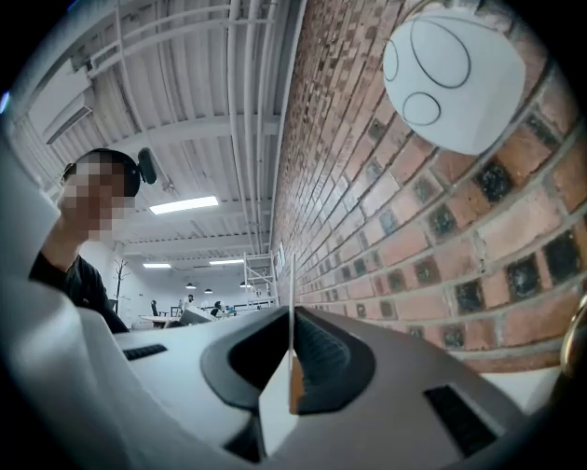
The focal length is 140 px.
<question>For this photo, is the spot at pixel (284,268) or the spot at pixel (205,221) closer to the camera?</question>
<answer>The spot at pixel (284,268).</answer>
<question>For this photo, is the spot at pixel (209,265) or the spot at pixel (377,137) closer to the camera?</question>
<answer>The spot at pixel (377,137).</answer>
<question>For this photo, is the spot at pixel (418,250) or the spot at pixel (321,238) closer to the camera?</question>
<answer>The spot at pixel (418,250).</answer>
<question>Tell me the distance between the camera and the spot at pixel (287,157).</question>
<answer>111.1cm.</answer>
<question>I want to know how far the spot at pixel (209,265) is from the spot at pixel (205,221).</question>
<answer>211.9cm.</answer>
